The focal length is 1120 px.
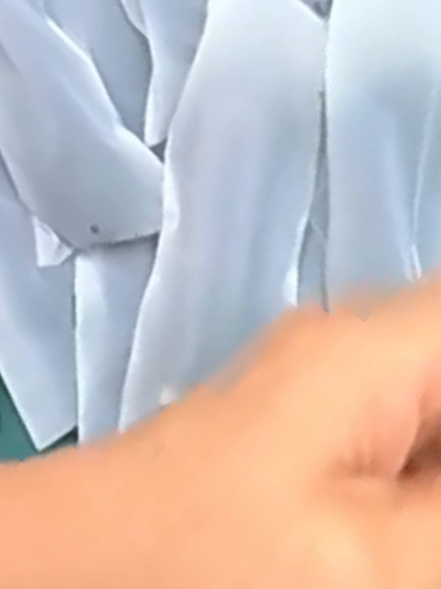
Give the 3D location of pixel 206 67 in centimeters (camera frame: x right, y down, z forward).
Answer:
(-0.4, -6.6, 32.5)

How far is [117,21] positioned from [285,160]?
6.7cm

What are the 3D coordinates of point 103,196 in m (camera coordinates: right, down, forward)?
(-0.037, -0.031, 0.352)

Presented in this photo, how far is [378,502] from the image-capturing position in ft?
0.618

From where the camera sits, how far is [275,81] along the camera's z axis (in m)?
0.331

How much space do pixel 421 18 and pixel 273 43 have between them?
0.138ft

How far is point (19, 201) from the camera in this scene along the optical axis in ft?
1.190

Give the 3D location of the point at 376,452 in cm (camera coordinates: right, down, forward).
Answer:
(2.6, 2.6, 19.0)

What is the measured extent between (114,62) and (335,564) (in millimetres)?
209

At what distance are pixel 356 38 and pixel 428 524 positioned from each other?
17.8 cm

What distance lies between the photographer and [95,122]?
34.1 cm

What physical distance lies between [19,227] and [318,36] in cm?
11.1

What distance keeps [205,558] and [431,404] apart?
0.152ft

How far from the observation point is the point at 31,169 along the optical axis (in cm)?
35.8

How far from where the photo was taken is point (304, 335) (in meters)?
0.200

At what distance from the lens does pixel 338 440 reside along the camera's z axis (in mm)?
186

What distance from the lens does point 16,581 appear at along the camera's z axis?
0.198 metres

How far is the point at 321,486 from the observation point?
184mm
